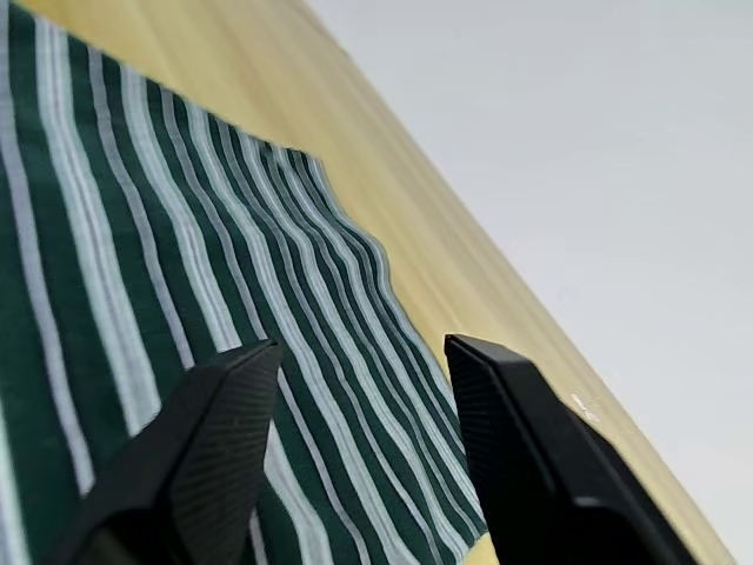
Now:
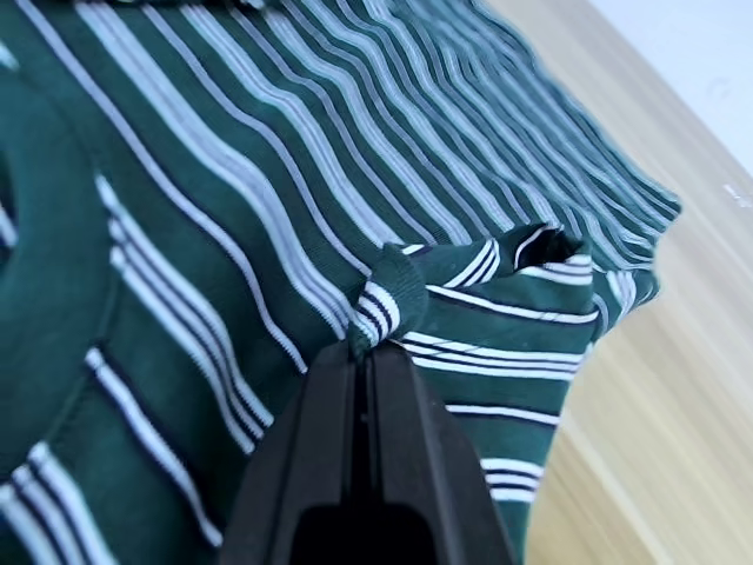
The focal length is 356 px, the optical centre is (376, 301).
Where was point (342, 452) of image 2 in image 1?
on the gripper
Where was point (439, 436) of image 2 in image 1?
on the gripper
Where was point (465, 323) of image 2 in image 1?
out of view
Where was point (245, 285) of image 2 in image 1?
moved
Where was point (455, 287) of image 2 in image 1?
out of view
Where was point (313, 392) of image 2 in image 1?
on the gripper
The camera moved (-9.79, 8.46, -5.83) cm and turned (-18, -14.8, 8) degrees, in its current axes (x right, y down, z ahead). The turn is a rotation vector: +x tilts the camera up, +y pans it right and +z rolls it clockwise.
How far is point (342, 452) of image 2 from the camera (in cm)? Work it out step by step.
Match in image 1: it moves with the camera, so can't triangulate
Estimated depth ≈ 6.2 cm
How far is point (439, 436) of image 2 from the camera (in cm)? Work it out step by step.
Match in image 1: it moves with the camera, so can't triangulate
Estimated depth ≈ 6.5 cm
